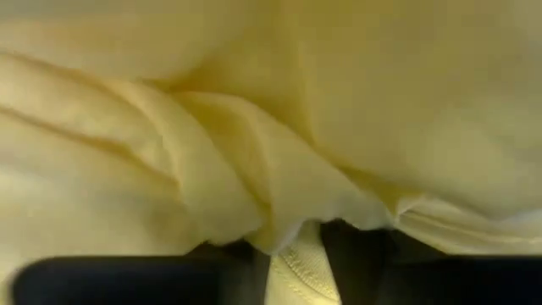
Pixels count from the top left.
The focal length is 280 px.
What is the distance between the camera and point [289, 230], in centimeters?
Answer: 9 centimeters
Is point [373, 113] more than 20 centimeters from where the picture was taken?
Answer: no
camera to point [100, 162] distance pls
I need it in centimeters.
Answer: 9 centimeters
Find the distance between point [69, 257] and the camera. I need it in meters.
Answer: 0.04 meters
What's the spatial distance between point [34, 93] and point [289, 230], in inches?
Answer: 4 inches
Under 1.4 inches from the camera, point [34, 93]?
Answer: no
